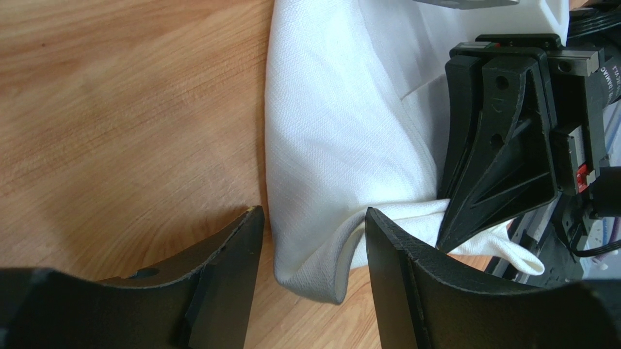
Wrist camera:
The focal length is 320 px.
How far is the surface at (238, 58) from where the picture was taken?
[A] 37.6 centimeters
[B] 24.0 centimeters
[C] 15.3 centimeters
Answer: [C] 15.3 centimeters
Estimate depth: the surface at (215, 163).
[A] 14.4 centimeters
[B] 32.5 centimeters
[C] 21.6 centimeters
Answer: [A] 14.4 centimeters
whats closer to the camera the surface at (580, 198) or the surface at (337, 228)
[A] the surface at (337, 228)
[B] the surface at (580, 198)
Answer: [A] the surface at (337, 228)
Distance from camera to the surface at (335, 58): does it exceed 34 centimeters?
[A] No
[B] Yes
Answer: [A] No
